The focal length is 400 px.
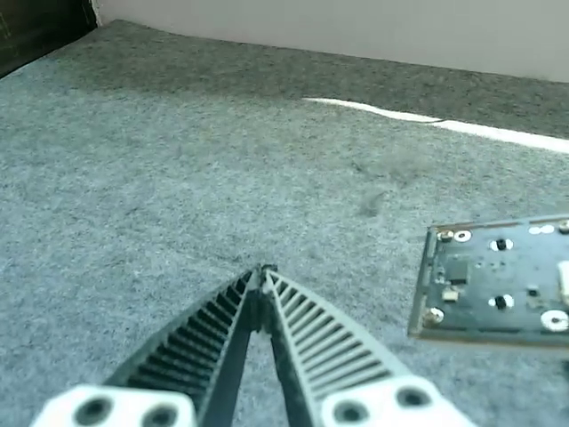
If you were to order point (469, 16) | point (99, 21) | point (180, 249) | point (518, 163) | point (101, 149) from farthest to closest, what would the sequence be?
point (99, 21) > point (469, 16) > point (101, 149) > point (518, 163) > point (180, 249)

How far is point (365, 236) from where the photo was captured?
254 millimetres

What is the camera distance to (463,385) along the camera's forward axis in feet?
0.615

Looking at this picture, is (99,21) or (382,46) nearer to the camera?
(382,46)

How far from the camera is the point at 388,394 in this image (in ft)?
0.241

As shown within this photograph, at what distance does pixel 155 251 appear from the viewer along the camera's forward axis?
0.255m

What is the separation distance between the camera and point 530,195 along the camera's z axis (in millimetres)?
274

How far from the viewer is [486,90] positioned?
37.5cm

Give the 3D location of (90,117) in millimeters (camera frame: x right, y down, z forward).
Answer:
(-180, -88, 373)

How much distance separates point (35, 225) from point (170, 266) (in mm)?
109

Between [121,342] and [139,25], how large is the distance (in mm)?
452

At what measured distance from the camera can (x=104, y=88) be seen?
1.351 feet

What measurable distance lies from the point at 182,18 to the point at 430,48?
0.296 metres

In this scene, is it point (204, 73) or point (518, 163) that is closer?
point (518, 163)

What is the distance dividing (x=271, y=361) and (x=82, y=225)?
6.50 inches

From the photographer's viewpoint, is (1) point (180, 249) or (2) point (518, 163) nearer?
(1) point (180, 249)

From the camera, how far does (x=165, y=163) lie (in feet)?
1.047

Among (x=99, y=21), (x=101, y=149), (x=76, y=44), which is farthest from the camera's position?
(x=99, y=21)

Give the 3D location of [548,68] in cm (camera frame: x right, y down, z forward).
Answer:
(24.8, -13.6, 37.6)

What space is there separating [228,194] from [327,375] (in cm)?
21.7

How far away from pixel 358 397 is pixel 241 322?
0.043 meters

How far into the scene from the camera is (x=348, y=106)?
36.5 centimetres

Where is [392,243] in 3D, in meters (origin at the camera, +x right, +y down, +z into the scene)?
(0.067, 0.019, 0.249)
